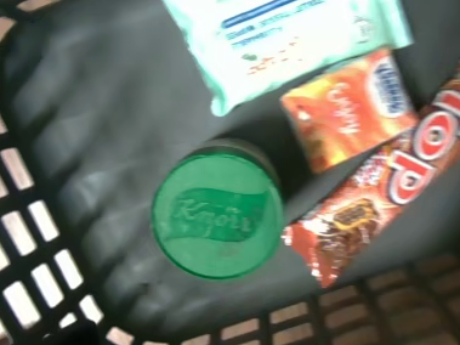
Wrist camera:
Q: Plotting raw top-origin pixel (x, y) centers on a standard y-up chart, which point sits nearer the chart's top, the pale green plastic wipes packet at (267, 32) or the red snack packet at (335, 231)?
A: the red snack packet
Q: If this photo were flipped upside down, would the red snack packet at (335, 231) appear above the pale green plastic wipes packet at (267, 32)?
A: yes
